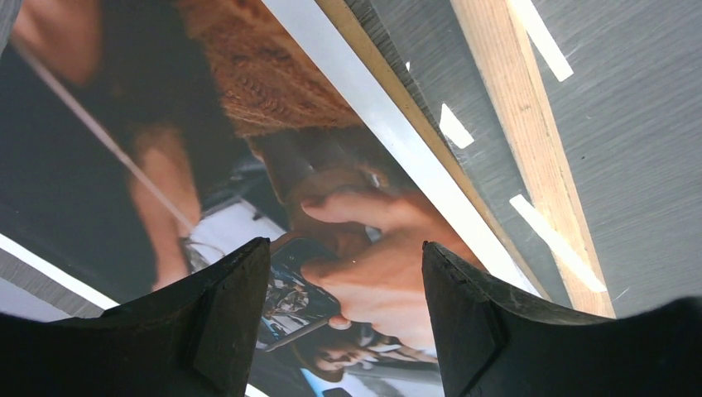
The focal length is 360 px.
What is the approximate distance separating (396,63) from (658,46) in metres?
0.097

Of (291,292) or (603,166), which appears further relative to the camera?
(291,292)

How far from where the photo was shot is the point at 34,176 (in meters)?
0.215

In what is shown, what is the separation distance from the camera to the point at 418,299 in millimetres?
234

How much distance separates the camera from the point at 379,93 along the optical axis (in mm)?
152

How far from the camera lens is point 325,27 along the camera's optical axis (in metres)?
0.138

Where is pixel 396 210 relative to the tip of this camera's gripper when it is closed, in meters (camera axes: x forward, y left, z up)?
(0.041, -0.027, 0.013)

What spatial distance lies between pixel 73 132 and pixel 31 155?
39mm

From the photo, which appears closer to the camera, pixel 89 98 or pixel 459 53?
pixel 459 53

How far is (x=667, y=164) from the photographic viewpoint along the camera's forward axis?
159 mm

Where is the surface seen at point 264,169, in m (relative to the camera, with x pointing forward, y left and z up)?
(0.186, 0.045, 0.017)

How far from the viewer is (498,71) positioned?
144 millimetres

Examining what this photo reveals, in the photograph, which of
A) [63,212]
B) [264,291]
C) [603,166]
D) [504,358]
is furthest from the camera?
[63,212]

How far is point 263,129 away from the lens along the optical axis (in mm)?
172

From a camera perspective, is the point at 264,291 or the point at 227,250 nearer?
the point at 264,291

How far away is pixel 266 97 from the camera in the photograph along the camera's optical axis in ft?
0.528

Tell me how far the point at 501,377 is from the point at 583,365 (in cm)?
2.4

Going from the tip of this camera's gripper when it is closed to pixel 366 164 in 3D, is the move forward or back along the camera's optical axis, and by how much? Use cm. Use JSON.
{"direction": "forward", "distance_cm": 2.6}

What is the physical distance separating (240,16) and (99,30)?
0.066 m

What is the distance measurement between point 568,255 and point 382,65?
14.5 centimetres

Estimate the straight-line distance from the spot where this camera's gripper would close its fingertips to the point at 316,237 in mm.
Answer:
66

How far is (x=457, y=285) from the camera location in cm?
9.8

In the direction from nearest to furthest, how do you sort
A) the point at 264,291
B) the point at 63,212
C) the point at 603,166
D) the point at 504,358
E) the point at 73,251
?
the point at 504,358 < the point at 264,291 < the point at 603,166 < the point at 63,212 < the point at 73,251

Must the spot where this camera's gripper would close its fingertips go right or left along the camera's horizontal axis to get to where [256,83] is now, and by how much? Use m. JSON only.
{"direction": "left", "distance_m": 0.039}

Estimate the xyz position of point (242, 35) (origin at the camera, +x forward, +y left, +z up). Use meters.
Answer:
(0.145, 0.044, 0.067)

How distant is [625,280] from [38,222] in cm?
37.4

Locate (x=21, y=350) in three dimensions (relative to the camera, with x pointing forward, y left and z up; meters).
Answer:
(0.041, 0.038, -0.017)
